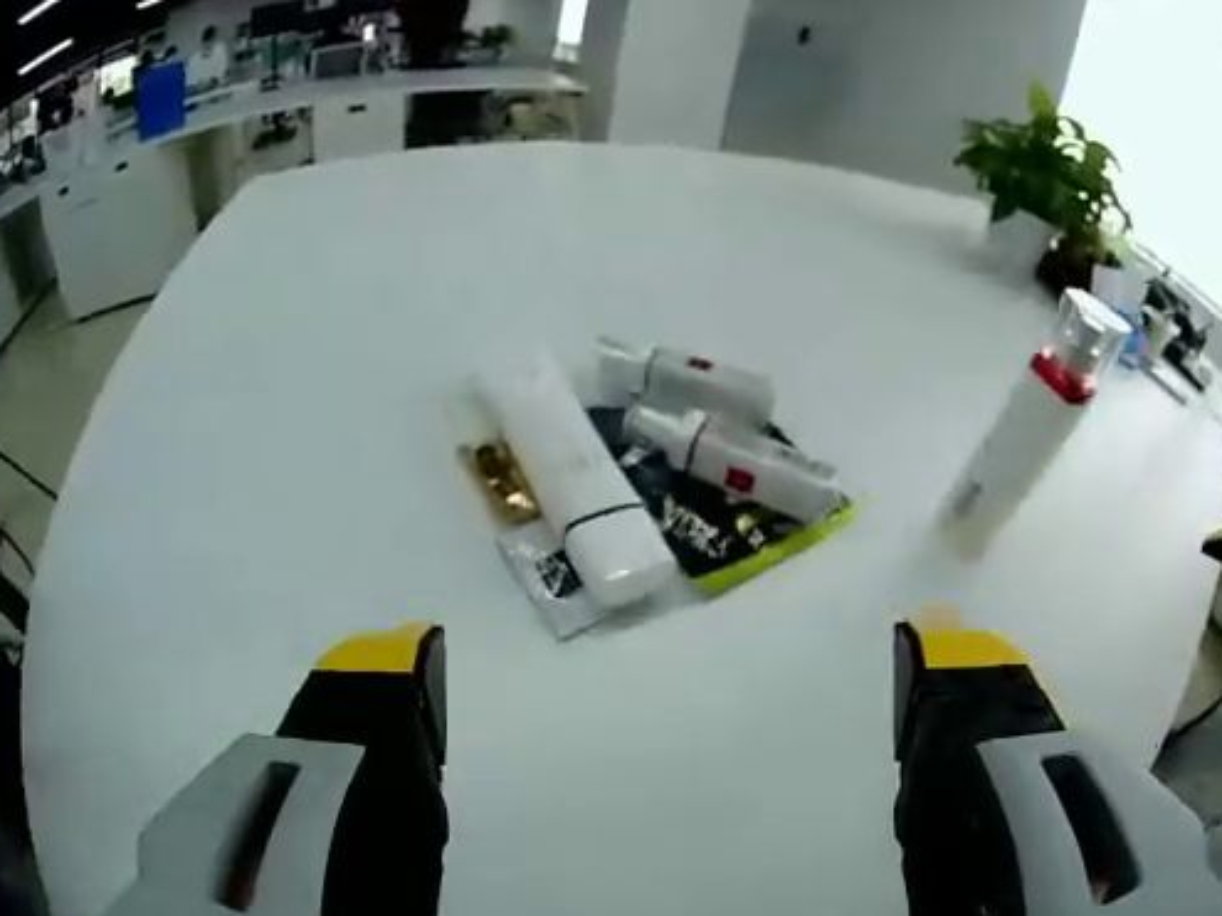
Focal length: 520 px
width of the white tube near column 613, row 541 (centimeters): 4.2
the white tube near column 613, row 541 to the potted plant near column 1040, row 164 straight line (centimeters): 99.0
